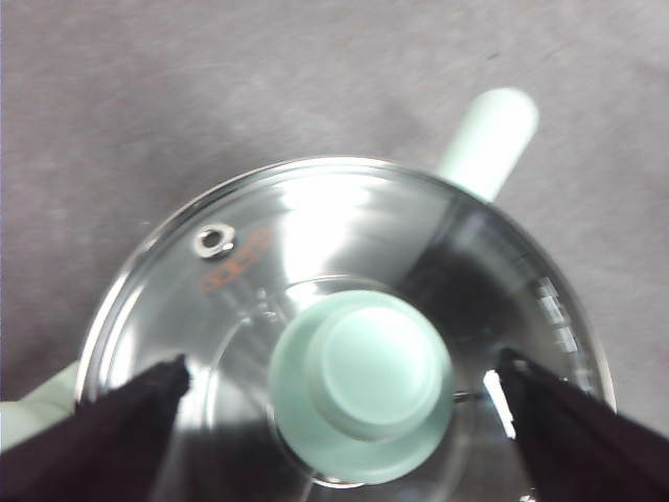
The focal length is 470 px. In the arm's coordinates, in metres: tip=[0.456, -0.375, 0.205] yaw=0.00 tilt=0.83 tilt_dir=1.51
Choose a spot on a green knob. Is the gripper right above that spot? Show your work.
Green knob: pixel (363, 382)
Spot straight below the gripper: (346, 365)
Gap right in the picture: about 0.003 m
Gap up in the picture: about -0.007 m
Picture right, in the arm's axes = (cos(yaw), sin(yaw)) = (cos(0.00), sin(0.00)) = (1.000, 0.000)
Picture up, in the arm's axes = (-sin(yaw), cos(yaw)) = (0.000, 1.000)
Move = gap right * picture right + gap up * picture up = 0.003 * (1.000, 0.000) + (-0.007) * (0.000, 1.000) = (0.003, -0.007) m
Goal = tip + move = (0.456, -0.375) + (0.003, -0.007) = (0.459, -0.382) m
Distance to move = sqrt(0.003^2 + (-0.007)^2) = 0.008 m
Lined up (within 0.02 m)? 0.008 < 0.02, so yes
